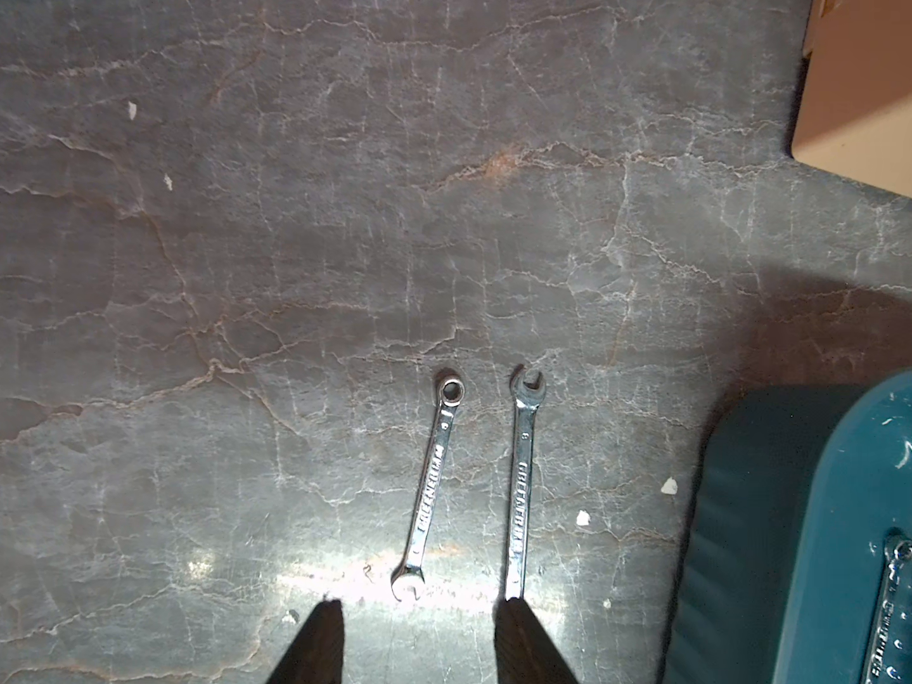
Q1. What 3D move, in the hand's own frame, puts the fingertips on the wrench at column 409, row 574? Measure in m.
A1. Left by 0.005 meters; down by 0.079 meters; forward by 0.076 meters.

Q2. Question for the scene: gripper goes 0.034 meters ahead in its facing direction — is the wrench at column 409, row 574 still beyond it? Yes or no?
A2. Yes.

